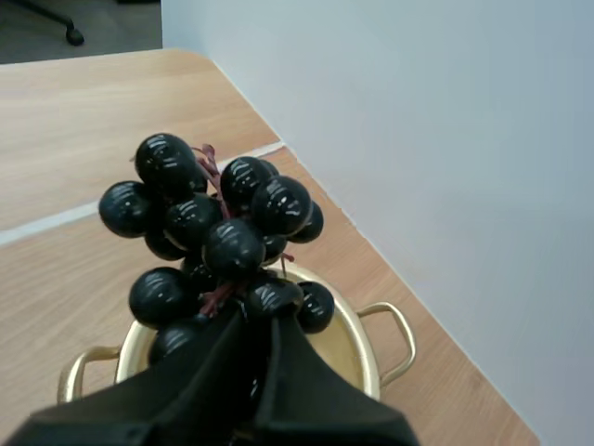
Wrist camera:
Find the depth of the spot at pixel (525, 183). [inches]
About 10.0 inches from the camera.

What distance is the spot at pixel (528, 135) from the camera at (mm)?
I'd estimate 240 millimetres.

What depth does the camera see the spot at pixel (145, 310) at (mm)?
Estimated at 123 millimetres.

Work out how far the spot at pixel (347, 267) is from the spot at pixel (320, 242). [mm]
It's about 38 millimetres.

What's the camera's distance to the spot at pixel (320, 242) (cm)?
Somewhere near 38.8 centimetres.

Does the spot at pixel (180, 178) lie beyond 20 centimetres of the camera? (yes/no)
No

